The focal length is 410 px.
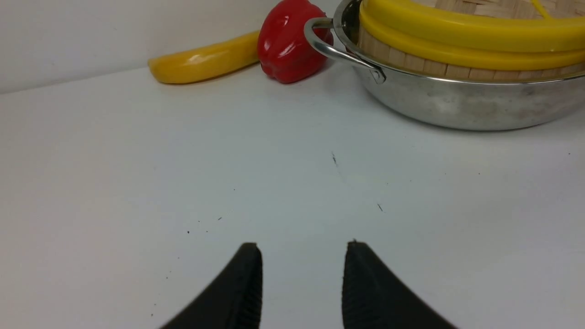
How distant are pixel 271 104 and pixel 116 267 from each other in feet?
0.725

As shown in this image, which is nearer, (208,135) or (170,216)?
(170,216)

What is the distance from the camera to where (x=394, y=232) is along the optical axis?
0.286 metres

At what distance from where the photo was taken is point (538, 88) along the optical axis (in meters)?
0.308

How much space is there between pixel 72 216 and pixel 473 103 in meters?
0.323

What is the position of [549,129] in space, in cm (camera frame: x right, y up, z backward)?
(22.5, 3.6, -36.6)

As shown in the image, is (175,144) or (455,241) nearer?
(455,241)

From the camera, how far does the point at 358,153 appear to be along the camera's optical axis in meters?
0.356

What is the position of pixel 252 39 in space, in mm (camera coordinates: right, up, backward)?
(-48, 149, -474)

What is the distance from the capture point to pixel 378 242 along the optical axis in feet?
0.920

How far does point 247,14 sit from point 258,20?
0.054 ft

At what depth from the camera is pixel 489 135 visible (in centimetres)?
36.4

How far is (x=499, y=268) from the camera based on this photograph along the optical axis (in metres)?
0.260

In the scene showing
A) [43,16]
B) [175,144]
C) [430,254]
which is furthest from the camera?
[43,16]

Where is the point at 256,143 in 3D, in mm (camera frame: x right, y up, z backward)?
(-34, 24, -376)

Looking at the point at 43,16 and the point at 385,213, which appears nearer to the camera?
the point at 385,213

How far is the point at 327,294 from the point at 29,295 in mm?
190

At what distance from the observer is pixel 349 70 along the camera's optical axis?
0.473 meters

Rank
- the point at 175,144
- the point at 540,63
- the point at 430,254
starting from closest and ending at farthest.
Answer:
the point at 430,254
the point at 540,63
the point at 175,144

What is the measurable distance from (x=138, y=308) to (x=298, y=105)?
24.7 centimetres

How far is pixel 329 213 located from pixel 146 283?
133 millimetres

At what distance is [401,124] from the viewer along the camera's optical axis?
38.5 cm

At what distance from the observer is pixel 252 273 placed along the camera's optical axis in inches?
3.73
